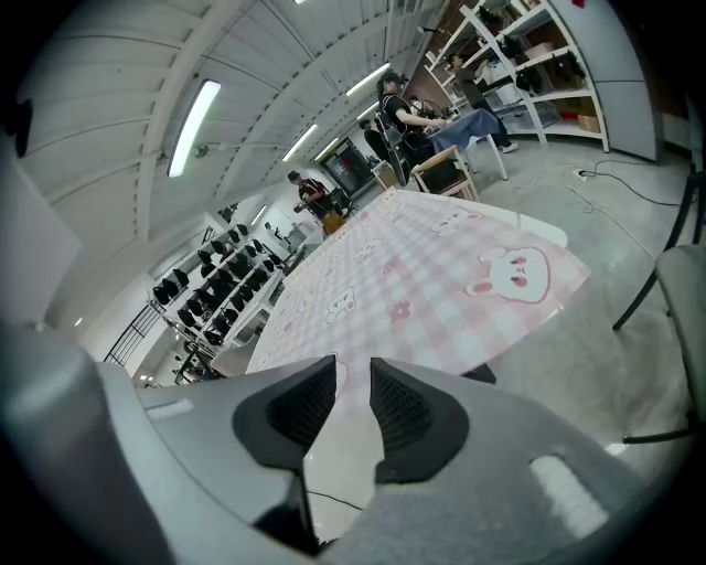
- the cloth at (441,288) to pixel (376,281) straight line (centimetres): 13.1
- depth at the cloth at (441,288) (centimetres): 18.6
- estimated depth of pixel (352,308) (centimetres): 29.7
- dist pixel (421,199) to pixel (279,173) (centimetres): 547.9
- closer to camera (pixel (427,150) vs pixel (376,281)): pixel (376,281)
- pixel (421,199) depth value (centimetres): 41.5
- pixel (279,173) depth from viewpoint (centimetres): 439.0
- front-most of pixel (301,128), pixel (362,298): pixel (362,298)
